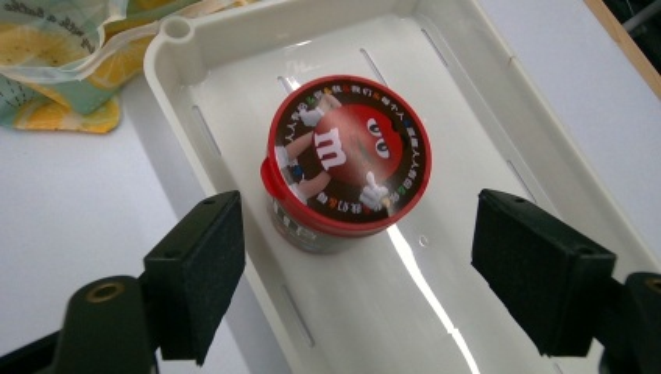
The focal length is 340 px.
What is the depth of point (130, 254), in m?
0.17
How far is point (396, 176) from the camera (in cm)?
12.8
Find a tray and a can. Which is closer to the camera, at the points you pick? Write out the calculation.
Tray: at (387, 307), depth ≈ 19.1 cm
Can: at (345, 172), depth ≈ 12.4 cm
Compare the depths: 12.4 < 19.1
Closer: can
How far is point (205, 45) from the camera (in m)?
0.19
